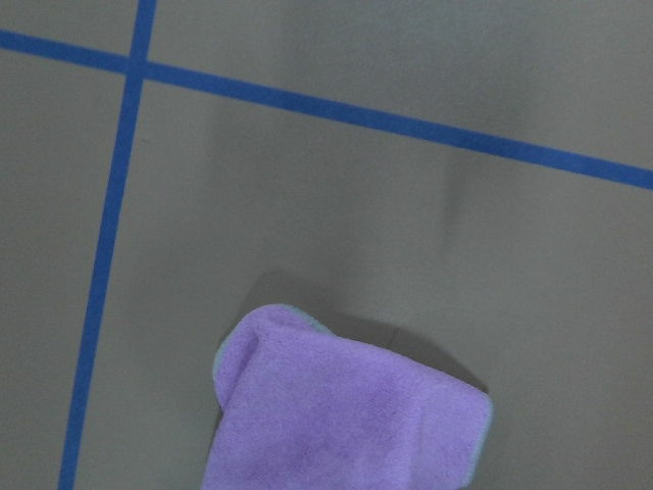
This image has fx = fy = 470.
[INFO] pixel column 223, row 366 depth (from camera) (cm): 26.7
[INFO] pixel column 43, row 169 depth (from camera) (cm): 27.0
[INFO] pixel column 433, row 141 depth (from camera) (cm): 25.8
[INFO] pixel column 631, row 268 depth (from camera) (cm): 26.0
